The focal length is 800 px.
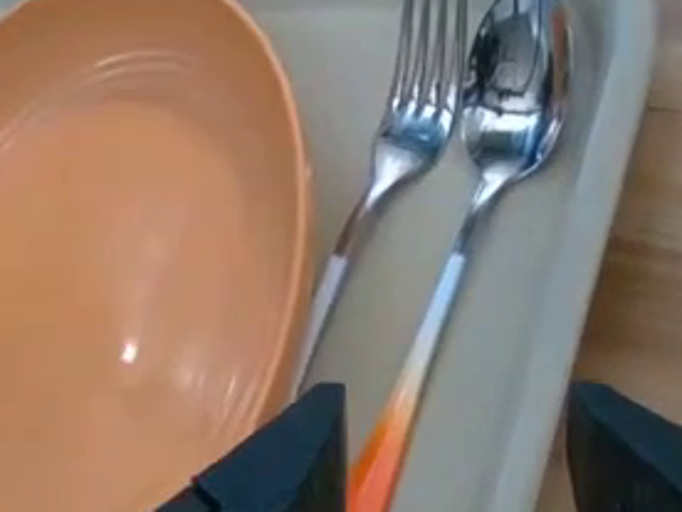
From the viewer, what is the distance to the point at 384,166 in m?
0.257

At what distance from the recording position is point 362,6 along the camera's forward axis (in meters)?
0.286

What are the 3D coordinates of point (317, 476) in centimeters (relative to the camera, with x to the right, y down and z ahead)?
(-0.2, 2.2, 7.8)

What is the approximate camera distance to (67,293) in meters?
0.314

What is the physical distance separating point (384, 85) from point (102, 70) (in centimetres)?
12.8

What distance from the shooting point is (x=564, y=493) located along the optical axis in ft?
0.648

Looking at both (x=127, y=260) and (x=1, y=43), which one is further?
(x=1, y=43)

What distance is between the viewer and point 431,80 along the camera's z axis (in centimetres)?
25.9

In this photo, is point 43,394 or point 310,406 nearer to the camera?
point 310,406

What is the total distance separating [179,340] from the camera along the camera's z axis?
0.906 feet

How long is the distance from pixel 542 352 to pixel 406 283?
58mm

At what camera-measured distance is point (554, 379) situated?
0.190 m

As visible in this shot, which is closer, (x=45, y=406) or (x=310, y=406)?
(x=310, y=406)

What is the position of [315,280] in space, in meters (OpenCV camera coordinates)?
(-0.008, 0.008, 0.259)

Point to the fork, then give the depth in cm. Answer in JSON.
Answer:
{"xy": [413, 102], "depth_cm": 26.0}

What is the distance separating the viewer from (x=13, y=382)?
31.5cm

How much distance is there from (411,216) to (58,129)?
178 mm

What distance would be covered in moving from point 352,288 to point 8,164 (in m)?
0.192
